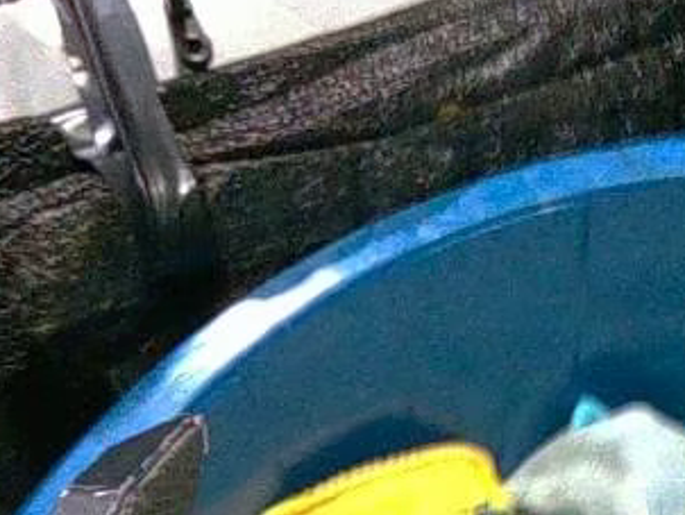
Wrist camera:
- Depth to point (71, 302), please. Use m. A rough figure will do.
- Estimated at 0.18m.
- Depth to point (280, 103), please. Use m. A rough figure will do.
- Estimated at 0.20m.
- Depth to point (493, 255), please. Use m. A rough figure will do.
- Estimated at 0.21m.
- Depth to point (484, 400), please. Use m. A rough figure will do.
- Estimated at 0.23m.
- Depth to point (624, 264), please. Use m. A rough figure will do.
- Estimated at 0.22m.
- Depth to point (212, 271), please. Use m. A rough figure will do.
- Estimated at 0.20m.
